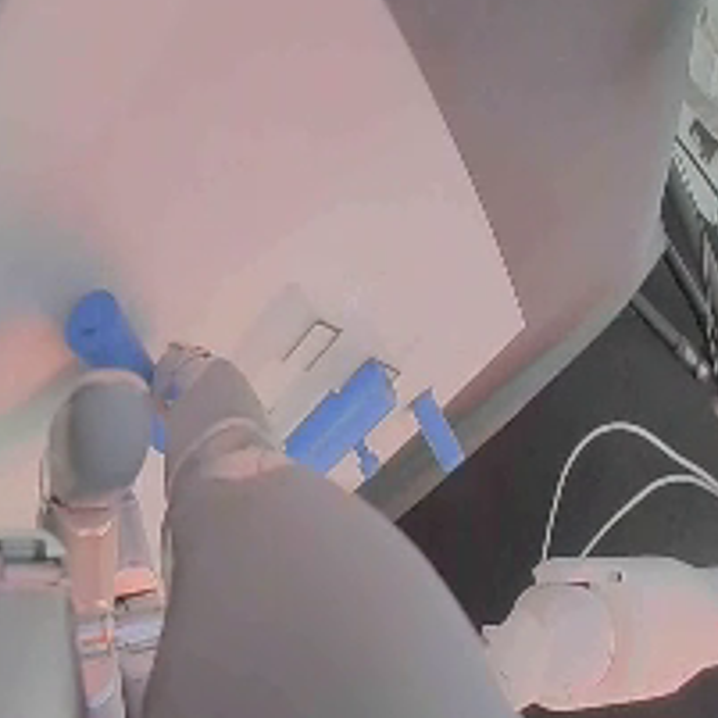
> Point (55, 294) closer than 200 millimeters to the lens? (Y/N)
Y.
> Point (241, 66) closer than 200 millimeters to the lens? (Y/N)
Y.
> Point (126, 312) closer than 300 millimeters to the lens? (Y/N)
Y.
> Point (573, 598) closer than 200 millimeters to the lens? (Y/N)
N.
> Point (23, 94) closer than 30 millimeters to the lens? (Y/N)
N.
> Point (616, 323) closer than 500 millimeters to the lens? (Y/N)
N.
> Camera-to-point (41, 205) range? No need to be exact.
86 millimeters.
